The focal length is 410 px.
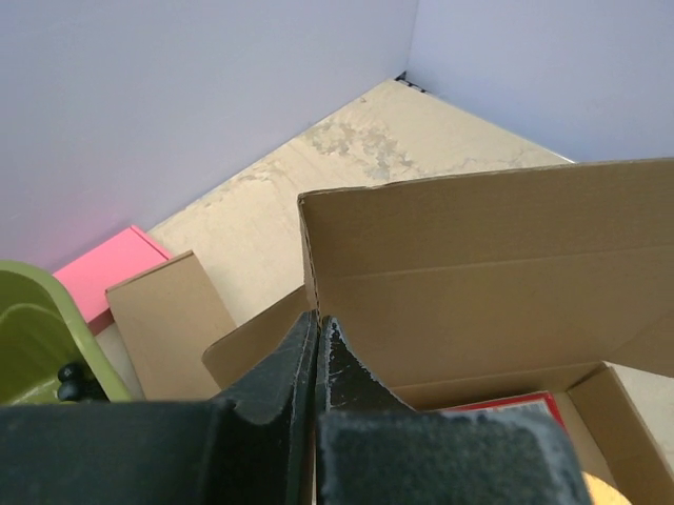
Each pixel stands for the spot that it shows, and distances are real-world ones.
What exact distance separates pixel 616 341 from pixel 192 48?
18.48 inches

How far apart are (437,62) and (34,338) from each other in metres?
0.725

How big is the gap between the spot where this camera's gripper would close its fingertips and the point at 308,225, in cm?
3.6

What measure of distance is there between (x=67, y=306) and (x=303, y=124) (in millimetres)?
468

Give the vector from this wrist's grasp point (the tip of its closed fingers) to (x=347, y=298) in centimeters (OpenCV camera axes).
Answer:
(1.0, -0.4, 4.7)

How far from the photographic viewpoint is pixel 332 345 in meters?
0.109

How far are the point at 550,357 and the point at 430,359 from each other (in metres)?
0.102

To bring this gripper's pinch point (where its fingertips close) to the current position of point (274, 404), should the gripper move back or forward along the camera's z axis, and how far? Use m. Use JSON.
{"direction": "back", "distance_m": 0.076}

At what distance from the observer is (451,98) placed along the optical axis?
0.765 m

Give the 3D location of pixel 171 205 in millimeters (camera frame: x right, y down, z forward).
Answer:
(-217, -63, 514)

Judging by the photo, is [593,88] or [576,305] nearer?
[576,305]

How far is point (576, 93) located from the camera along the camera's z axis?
0.620 metres

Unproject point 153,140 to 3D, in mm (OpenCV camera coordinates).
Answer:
(-208, -126, 445)

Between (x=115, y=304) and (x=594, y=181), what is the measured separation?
0.388m

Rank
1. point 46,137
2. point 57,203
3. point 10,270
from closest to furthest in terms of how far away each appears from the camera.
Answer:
point 10,270
point 46,137
point 57,203

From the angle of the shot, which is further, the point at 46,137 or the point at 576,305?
the point at 46,137

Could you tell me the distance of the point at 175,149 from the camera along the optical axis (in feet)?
1.558

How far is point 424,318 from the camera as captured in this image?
0.224m

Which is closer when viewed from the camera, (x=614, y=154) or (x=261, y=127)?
(x=261, y=127)

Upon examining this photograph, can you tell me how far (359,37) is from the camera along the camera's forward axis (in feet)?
2.061

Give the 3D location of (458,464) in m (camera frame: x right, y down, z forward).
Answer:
(0.009, 0.016, 0.030)

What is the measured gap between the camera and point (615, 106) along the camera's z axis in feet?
1.958

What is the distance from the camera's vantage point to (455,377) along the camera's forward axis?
0.312 meters

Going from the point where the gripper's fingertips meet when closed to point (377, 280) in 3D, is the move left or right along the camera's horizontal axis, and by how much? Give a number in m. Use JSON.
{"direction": "right", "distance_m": 0.023}

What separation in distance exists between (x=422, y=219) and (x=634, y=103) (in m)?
0.605

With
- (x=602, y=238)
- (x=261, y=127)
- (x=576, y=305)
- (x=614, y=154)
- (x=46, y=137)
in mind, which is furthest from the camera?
(x=614, y=154)

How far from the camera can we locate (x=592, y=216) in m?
0.169
